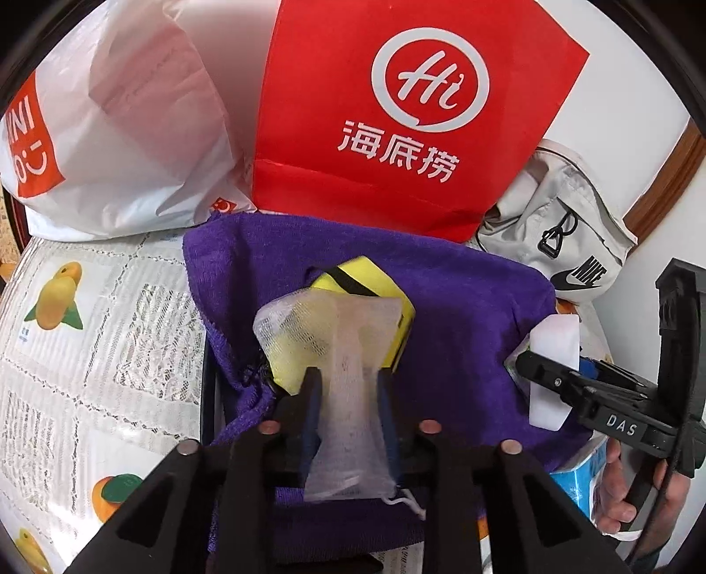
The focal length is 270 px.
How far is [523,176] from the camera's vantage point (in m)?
0.23

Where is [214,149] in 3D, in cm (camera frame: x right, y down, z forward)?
(-10.4, -12.2, 16.7)

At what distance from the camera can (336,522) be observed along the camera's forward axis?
11.4 cm

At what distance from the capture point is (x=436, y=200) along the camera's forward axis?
0.22 meters

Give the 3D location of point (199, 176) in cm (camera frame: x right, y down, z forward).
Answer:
(-11.4, -10.0, 16.8)

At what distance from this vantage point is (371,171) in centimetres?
19.8

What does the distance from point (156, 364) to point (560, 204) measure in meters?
0.40

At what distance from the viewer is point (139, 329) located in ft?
0.47

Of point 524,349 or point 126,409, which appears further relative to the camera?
point 524,349

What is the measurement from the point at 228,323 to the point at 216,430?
0.06 m

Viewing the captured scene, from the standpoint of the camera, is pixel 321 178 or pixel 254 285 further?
pixel 321 178

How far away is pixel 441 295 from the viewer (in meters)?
0.23

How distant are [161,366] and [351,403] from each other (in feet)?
0.40

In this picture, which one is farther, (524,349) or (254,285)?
(524,349)

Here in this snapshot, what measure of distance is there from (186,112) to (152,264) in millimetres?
115

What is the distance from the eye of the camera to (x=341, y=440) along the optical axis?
96 mm

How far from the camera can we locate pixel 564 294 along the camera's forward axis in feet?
0.99
